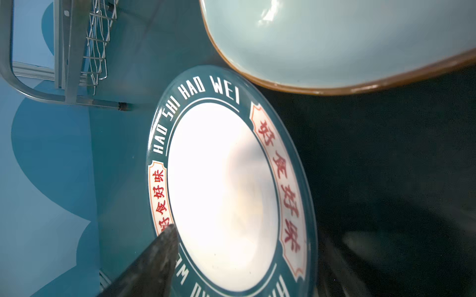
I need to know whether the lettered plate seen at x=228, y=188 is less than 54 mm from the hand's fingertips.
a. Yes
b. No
a.
